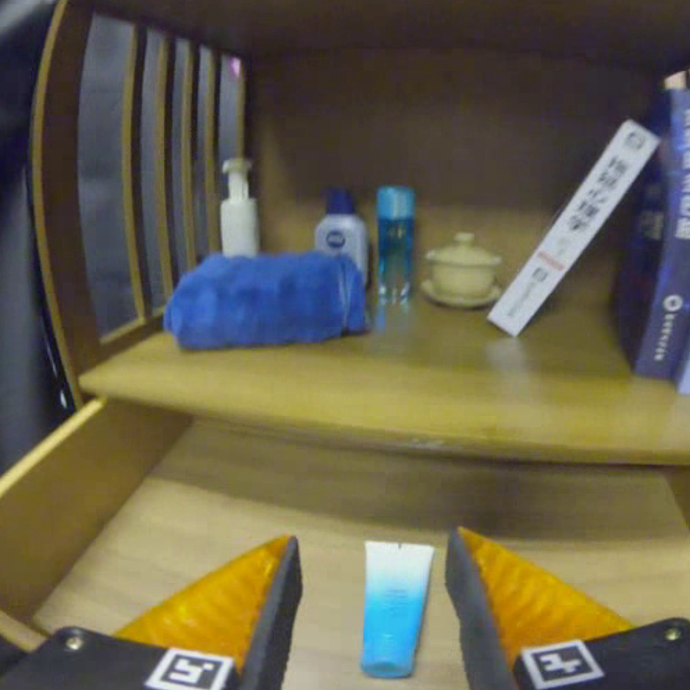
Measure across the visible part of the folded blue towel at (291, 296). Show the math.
Physical size ≈ 16.0 cm
Edges: (168, 304), (363, 292)
Size in the image = sqrt((363 - 168)^2 + (304 - 292)^2) = 195 px
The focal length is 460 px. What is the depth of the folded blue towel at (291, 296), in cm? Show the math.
Distance = focal length * physical size / size in the image = 460 * 16.0 / 195 = 37.7 cm
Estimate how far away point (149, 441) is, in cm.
36.4
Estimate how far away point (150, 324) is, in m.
0.39
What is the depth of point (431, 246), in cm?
53.6
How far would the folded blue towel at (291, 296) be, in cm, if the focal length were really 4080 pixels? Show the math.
Distance = focal length * physical size / size in the image = 4080 * 16.0 / 195 = 334.8 cm
